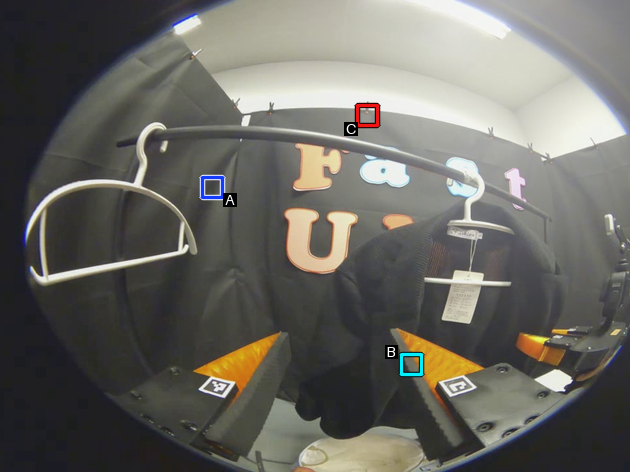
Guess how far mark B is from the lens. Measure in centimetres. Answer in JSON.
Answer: {"answer_cm": 8.3}
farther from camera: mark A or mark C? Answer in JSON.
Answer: {"answer": "mark C"}
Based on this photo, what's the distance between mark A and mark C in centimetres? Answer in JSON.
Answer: {"answer_cm": 94.1}
